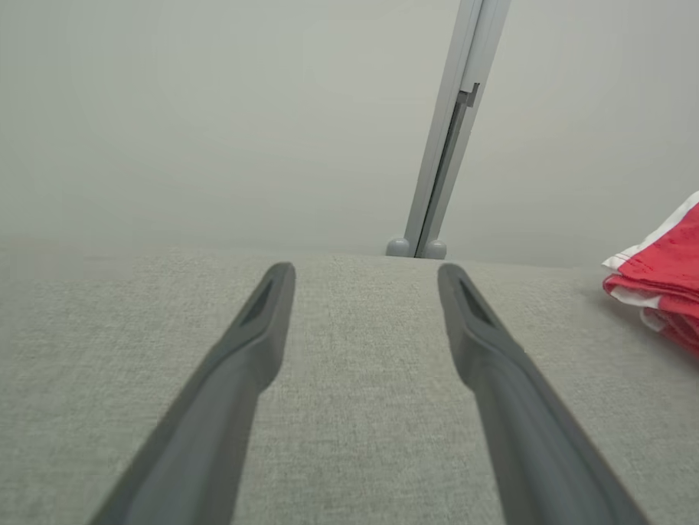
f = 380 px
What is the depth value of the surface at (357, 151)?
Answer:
approx. 560 millimeters
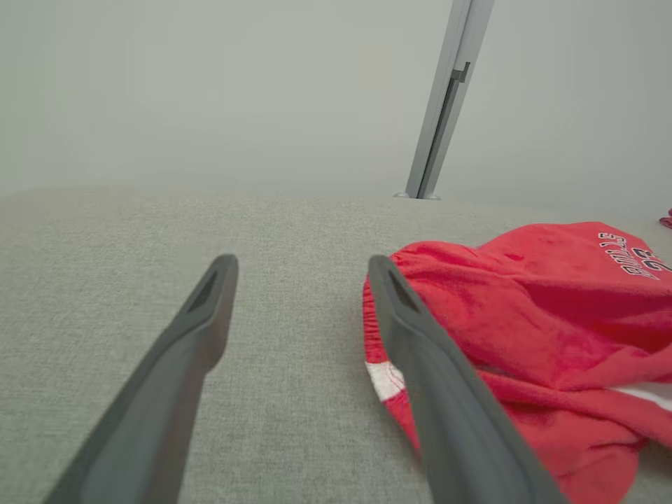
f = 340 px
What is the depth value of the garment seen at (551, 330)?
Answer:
approx. 191 millimeters
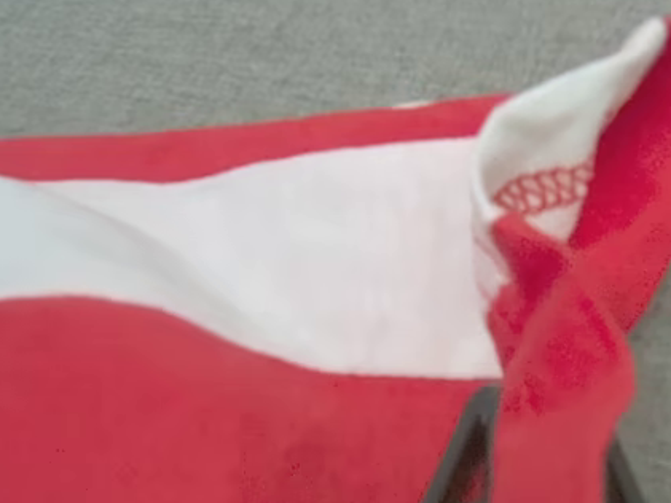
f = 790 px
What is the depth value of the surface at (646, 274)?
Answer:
approx. 103 millimeters
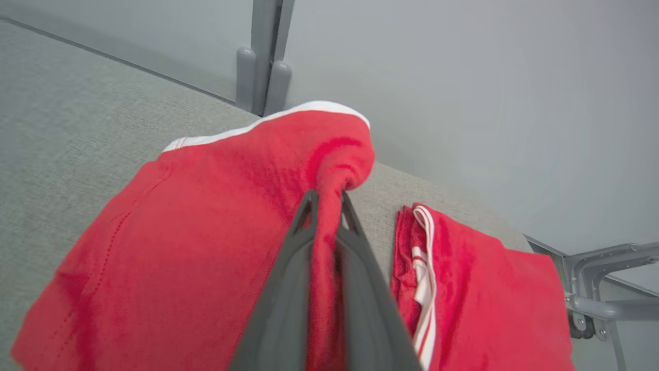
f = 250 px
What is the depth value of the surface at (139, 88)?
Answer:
approx. 240 millimeters
